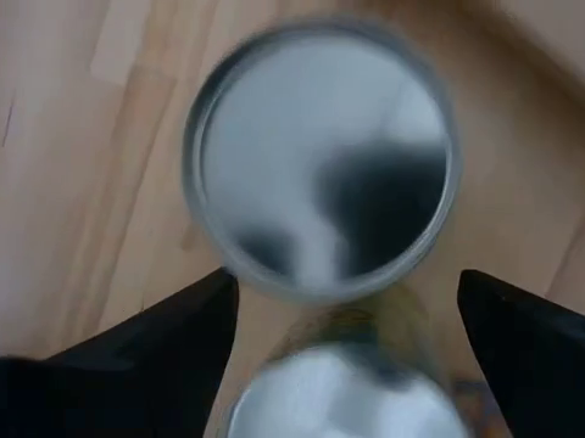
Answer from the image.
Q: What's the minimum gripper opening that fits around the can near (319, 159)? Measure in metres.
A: 0.06 m.
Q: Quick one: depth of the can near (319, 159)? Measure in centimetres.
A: 9 cm.
